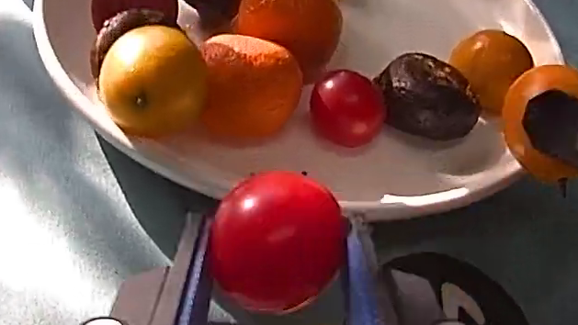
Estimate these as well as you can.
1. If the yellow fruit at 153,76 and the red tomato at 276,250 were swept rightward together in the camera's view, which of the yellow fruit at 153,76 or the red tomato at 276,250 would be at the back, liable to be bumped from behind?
the yellow fruit
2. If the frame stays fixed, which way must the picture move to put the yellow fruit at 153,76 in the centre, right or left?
right
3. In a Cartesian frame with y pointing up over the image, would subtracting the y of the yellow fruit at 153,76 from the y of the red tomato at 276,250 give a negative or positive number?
negative
